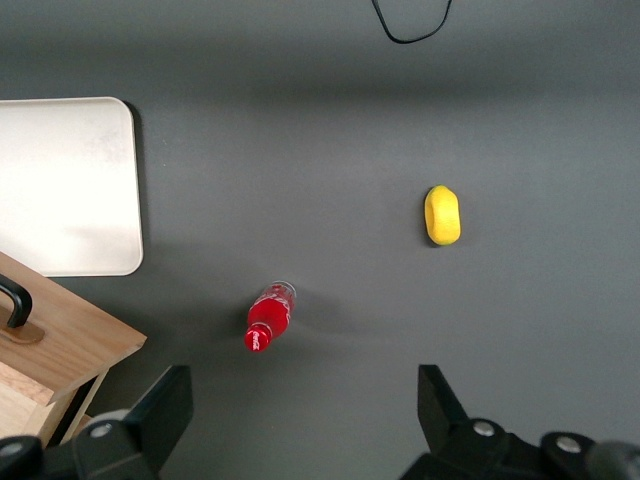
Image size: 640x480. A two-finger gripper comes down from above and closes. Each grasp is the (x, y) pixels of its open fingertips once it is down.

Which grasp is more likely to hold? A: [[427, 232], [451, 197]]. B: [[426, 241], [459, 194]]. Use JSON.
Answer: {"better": "B", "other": "too_narrow"}

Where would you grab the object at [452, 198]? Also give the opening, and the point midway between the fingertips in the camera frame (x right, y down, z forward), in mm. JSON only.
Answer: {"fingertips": [[419, 217], [460, 213]], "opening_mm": 61, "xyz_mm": [169, -37, 566]}

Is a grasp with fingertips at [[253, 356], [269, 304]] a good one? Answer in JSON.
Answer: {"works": true}

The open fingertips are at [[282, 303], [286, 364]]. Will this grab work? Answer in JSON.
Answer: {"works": false, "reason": "slips"}

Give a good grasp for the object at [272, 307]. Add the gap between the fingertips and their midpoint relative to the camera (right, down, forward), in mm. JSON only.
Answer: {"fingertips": [[232, 333], [289, 341]], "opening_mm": 66, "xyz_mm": [-74, 112, 445]}

